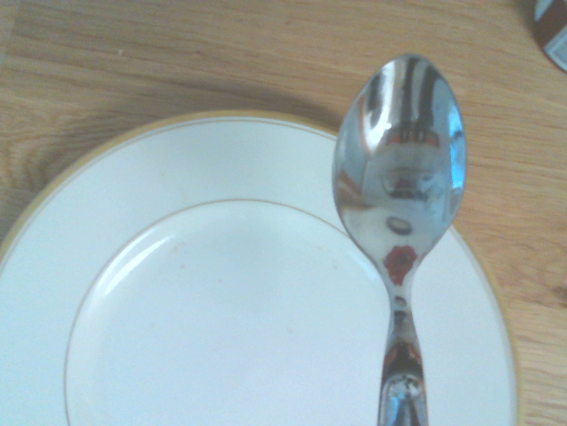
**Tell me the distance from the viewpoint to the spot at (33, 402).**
about 25.1cm

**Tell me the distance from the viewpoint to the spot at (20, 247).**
about 25.6cm

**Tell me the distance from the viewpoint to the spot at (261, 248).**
about 27.2cm

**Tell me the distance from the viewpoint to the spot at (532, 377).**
about 27.4cm

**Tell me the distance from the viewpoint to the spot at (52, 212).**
about 25.9cm

